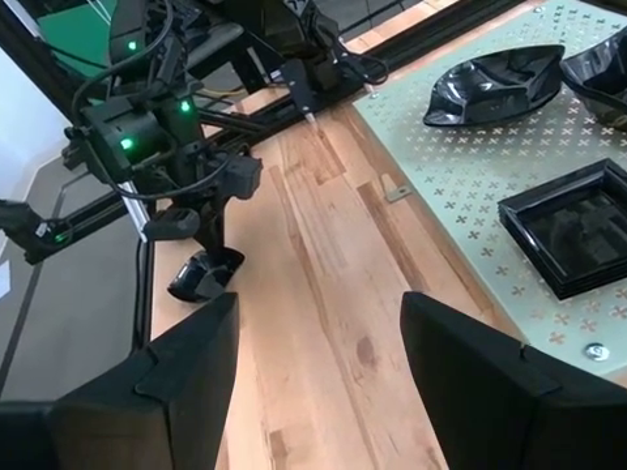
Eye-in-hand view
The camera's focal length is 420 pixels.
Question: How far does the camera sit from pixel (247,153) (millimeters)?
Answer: 721

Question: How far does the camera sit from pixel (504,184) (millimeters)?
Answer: 293

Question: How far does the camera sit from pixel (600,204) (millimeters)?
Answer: 233

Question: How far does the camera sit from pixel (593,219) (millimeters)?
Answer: 229

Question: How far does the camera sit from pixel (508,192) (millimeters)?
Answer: 288

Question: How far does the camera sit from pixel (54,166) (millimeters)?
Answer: 3480

